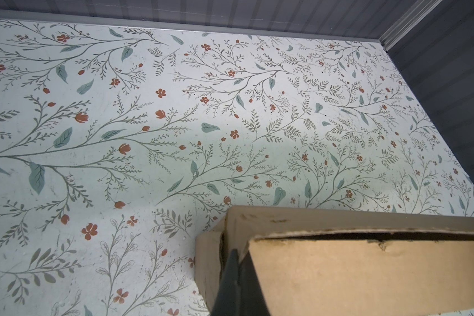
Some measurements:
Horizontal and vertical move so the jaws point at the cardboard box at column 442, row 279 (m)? right 0.166 m, down 0.066 m
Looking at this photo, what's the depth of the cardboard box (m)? 0.151 m
